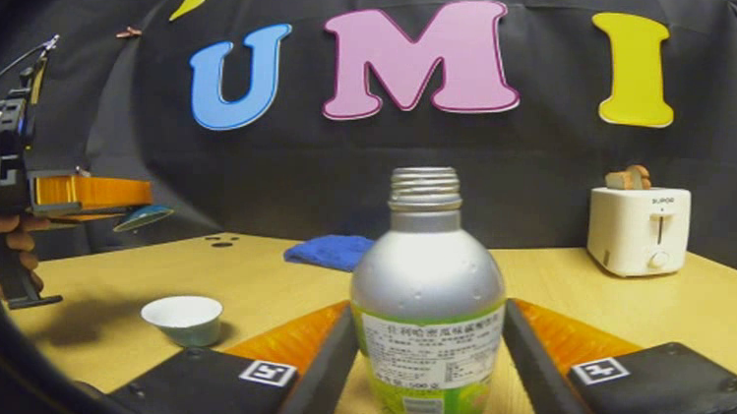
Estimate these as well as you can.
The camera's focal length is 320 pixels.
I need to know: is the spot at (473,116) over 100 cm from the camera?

No

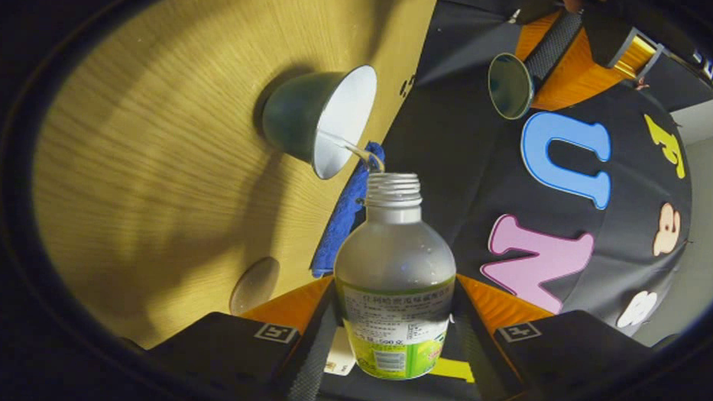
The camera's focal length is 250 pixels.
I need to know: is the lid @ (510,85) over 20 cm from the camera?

No

